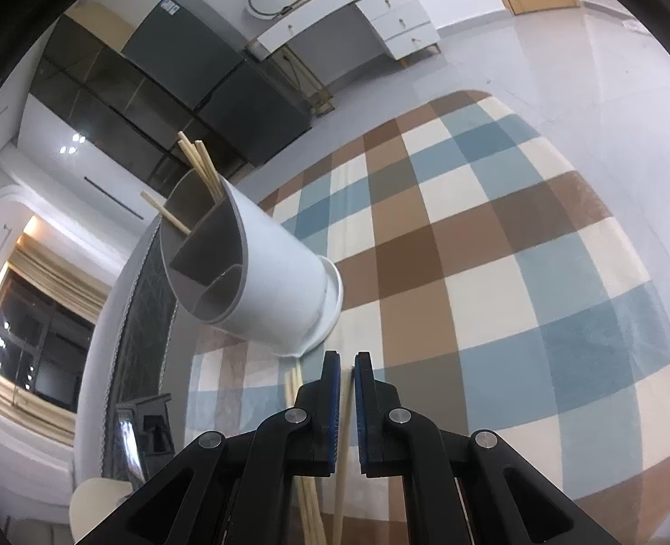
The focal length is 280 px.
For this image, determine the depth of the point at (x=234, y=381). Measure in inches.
12.4 inches.

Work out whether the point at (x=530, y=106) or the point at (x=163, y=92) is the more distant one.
The point at (x=163, y=92).

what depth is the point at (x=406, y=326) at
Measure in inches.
8.5 inches.

